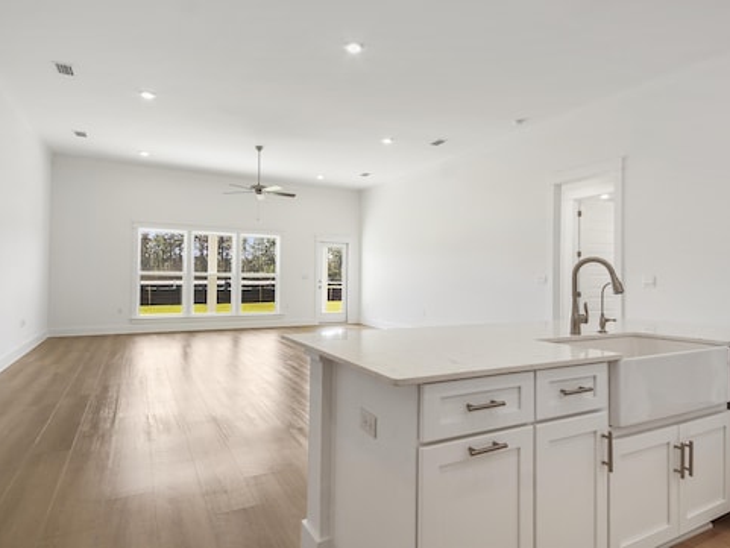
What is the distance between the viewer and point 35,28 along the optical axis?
3.78m

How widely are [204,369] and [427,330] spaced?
390 centimetres

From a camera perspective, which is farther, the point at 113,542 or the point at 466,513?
the point at 113,542

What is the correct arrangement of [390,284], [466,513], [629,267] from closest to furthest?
1. [466,513]
2. [629,267]
3. [390,284]

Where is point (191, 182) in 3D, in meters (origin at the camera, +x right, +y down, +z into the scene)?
(-3.38, -1.78, 9.03)

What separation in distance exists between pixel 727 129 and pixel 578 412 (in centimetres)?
389

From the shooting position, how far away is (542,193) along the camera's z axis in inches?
231

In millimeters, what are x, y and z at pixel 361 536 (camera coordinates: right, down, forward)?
(-9, 852, 1484)

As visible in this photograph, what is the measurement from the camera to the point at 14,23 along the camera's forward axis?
147 inches

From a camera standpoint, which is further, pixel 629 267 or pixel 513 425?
pixel 629 267

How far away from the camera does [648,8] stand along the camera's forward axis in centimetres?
328

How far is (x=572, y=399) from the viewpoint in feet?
5.02

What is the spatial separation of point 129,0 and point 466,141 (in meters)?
4.58

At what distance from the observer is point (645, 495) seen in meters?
1.70

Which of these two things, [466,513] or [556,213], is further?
[556,213]

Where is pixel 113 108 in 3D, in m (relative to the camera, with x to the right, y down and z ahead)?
(-3.03, -1.99, 5.59)

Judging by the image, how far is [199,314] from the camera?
9145 mm

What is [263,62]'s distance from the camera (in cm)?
431

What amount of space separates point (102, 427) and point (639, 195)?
5289mm

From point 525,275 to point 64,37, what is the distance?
5.60 meters

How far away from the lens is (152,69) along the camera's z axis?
446 centimetres

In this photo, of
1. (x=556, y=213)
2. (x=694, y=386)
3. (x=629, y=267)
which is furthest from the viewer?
(x=556, y=213)

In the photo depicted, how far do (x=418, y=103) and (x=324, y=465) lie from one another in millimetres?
4480
